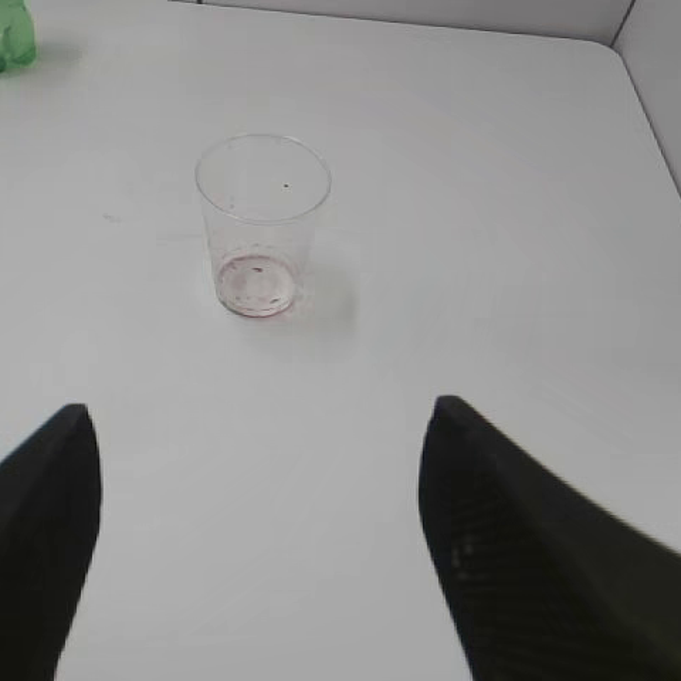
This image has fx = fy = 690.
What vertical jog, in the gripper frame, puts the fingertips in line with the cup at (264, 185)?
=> Down by 1 in.
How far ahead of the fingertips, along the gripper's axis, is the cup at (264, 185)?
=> About 12 in.
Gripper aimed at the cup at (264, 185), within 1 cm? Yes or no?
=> No
